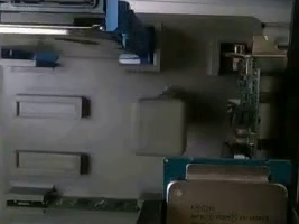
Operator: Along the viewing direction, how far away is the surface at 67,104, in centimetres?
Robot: 36.4
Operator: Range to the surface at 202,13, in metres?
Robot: 0.358
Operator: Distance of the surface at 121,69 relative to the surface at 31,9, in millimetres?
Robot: 150
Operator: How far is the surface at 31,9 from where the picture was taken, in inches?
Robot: 8.6
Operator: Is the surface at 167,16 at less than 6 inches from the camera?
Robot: no
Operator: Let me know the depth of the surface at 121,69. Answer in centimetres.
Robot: 36.4
